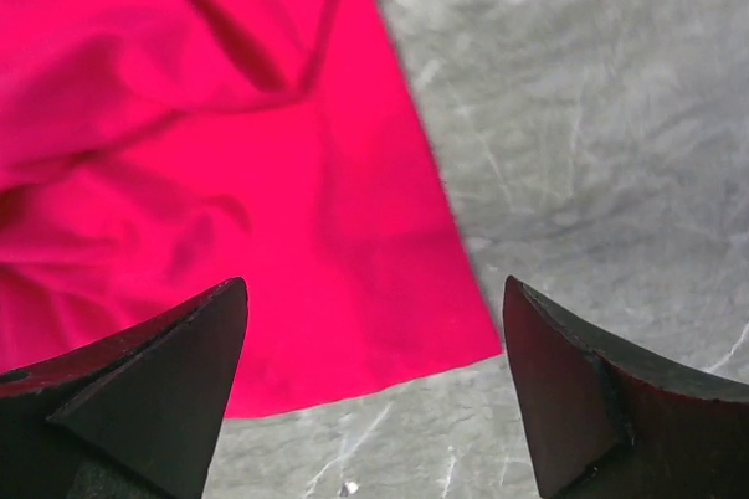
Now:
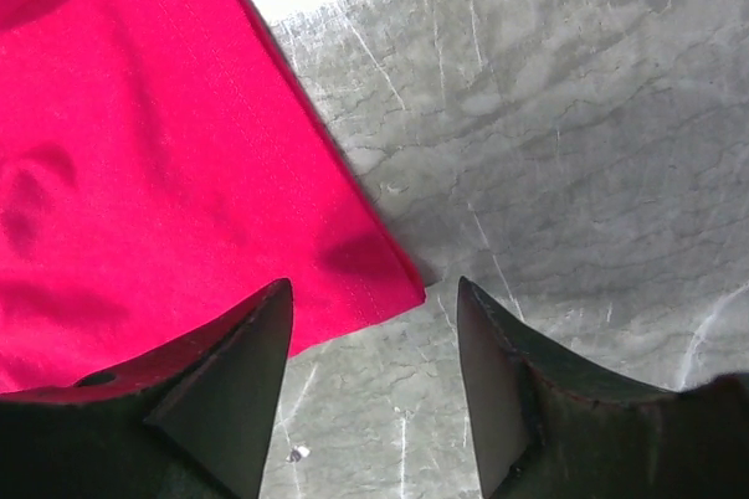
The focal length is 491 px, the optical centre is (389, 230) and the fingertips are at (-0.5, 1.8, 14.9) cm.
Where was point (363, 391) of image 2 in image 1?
[425, 430]
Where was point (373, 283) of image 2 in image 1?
[459, 333]
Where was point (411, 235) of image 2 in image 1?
[499, 302]
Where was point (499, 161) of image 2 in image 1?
[570, 258]
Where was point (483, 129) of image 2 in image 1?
[564, 236]
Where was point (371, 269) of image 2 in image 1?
[464, 322]
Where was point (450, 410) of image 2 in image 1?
[495, 450]
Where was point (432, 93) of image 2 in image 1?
[535, 208]
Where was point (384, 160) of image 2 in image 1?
[491, 246]
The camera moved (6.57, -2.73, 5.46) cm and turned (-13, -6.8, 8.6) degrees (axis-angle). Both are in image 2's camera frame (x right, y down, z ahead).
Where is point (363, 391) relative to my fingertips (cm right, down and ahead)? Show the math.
In image 1: (425, 430)
Lens distortion: small
Without the rotation = (425, 430) rotated by (13, 6.8, -8.6) degrees = (501, 301)
Parallax in x = 501 - 363 = 138 px
Pixels from centre = 501 - 389 = 112 px
Depth = (focal length × move right - pixels from centre × move ahead) / parallax = (491 × 6.57 - 112 × 5.46) / 138 = (3225.87 - 611.52) / 138 = 2614.35 / 138 = 18.9 cm
Right of the camera = (x - centre x) × depth / focal length = (363 - 389) × 18.9 / 491 = -1.0 cm
Down from the camera = (y - centre y) × depth / focal length = (391 - 230) × 18.9 / 491 = 6.2 cm
Offset = (right, down, depth) - fingertips = (-1.0, 6.2, 18.9) - (-0.5, 1.8, 14.9) = (-0.5, 4.4, 4.0) cm
Between the fingers? no
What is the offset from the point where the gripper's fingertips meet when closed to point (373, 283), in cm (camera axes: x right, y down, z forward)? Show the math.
In image 1: (459, 333)
Lens distortion: small
Without the rotation = (459, 333) rotated by (13, 6.8, -8.6) degrees = (524, 206)
Parallax in x = 524 - 373 = 151 px
Pixels from centre = 524 - 389 = 135 px
Depth = (focal length × move right - pixels from centre × move ahead) / parallax = (491 × 6.57 - 135 × 5.46) / 151 = (3225.87 - 737.1) / 151 = 2488.77 / 151 = 16.5 cm
Right of the camera = (x - centre x) × depth / focal length = (373 - 389) × 16.5 / 491 = -0.5 cm
Down from the camera = (y - centre y) × depth / focal length = (283 - 230) × 16.5 / 491 = 1.8 cm
Offset = (right, down, depth) - fingertips = (-0.5, 1.8, 16.5) - (-0.5, 1.8, 14.9) = (0.0, 0.0, 1.6) cm
Between the fingers? maybe
